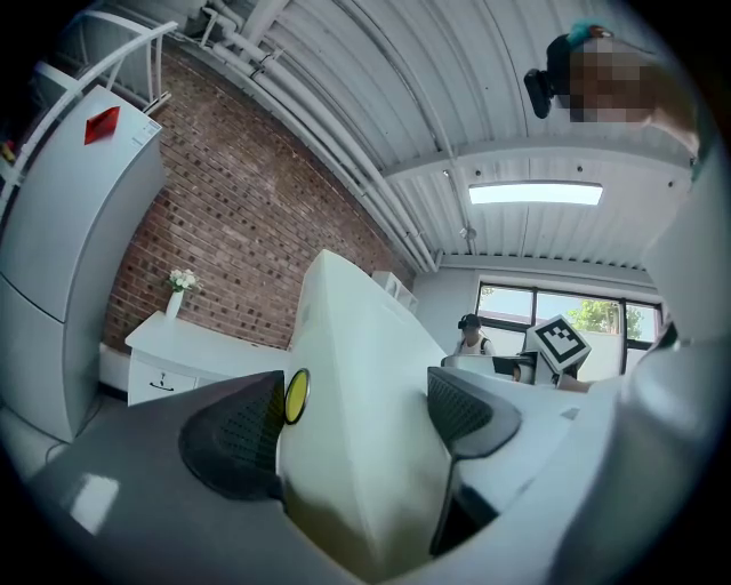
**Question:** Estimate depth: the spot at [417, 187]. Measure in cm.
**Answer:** It's 187.4 cm away.

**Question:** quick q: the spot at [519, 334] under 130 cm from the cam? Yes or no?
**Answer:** No.

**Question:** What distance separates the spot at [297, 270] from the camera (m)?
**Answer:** The camera is 1.498 m from the spot at [297, 270].

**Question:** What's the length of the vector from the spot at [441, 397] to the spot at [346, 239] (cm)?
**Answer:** 190.9 cm

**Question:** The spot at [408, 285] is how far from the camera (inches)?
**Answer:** Somewhere near 119.2 in.

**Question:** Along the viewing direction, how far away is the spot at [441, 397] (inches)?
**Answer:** Estimated at 3.7 in.

